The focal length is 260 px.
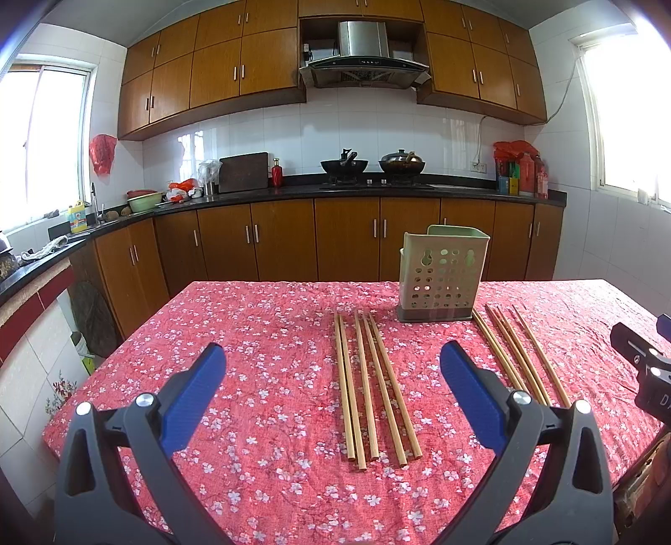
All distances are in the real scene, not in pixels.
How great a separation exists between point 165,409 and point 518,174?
2330 millimetres

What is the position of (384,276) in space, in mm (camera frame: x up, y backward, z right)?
(-16, -1592, 311)

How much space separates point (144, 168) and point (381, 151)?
2204mm

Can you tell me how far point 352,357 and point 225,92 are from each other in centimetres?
184.7

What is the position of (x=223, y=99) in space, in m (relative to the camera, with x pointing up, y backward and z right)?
(1.188, -1.347, -0.759)

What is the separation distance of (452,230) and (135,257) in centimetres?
169.4

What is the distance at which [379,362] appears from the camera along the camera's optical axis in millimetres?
308

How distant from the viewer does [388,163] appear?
155.3 cm

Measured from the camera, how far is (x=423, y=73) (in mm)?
1265

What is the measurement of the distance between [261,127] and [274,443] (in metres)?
2.109

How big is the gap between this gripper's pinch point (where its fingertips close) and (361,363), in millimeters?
191

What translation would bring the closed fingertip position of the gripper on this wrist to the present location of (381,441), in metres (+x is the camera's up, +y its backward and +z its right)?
(-0.120, -0.069, 0.044)

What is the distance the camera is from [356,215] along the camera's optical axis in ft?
4.769

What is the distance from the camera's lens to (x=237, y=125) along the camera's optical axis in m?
1.746

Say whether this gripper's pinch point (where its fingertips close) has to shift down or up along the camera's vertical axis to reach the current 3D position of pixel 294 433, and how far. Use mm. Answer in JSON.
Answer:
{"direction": "down", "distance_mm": 118}

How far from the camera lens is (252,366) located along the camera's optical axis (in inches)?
11.94

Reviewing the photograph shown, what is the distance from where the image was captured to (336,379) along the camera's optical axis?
0.929 feet

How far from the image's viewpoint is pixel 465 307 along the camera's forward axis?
38.0 centimetres

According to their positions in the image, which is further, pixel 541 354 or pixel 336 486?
pixel 541 354

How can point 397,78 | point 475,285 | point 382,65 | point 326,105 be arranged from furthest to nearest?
1. point 326,105
2. point 397,78
3. point 382,65
4. point 475,285

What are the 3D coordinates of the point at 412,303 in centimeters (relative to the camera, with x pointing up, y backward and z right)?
(-4.5, -38.2, 12.0)

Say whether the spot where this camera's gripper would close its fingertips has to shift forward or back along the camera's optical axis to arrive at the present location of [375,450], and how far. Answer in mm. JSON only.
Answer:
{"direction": "forward", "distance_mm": 56}

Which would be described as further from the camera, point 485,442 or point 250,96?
point 250,96

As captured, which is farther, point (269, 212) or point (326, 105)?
point (326, 105)

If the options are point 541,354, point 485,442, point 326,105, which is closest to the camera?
point 485,442

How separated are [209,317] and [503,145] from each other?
2383 mm

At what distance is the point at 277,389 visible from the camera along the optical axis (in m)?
0.269
